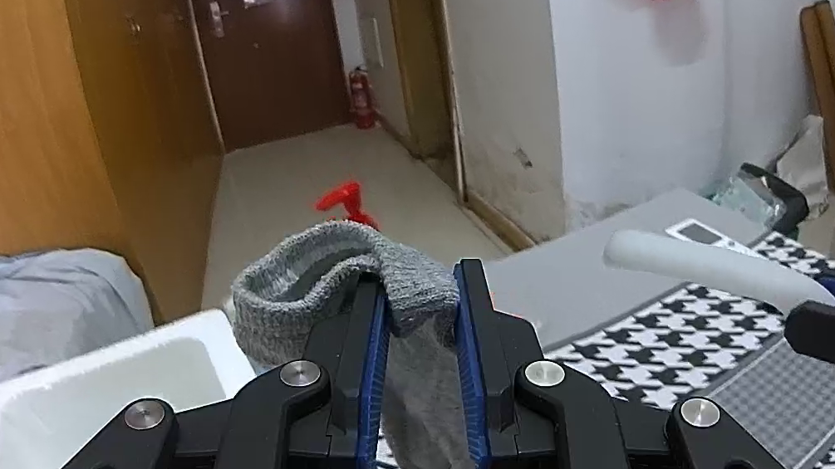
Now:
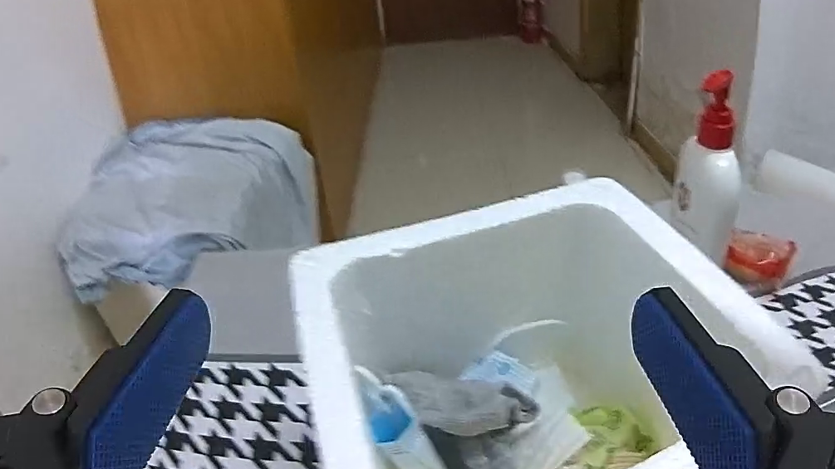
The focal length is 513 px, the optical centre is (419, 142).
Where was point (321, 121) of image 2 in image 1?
[147, 242]
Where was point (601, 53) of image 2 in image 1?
[431, 128]
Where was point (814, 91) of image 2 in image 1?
[632, 128]
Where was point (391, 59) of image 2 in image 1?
[231, 165]
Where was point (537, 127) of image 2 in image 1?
[373, 213]
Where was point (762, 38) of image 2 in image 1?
[563, 90]
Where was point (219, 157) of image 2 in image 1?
[53, 289]
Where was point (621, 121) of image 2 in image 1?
[455, 192]
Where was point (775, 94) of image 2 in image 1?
[589, 140]
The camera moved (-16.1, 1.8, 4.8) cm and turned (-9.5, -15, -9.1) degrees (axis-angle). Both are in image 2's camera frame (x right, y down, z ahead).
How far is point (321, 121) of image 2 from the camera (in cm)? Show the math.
Match in image 1: (147, 242)
Lens distortion: too large to triangulate
Depth by eye ~ 155.6 cm
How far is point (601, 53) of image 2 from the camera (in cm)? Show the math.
Match in image 1: (431, 128)
Lens distortion: too large to triangulate
Depth by eye ~ 275.4 cm
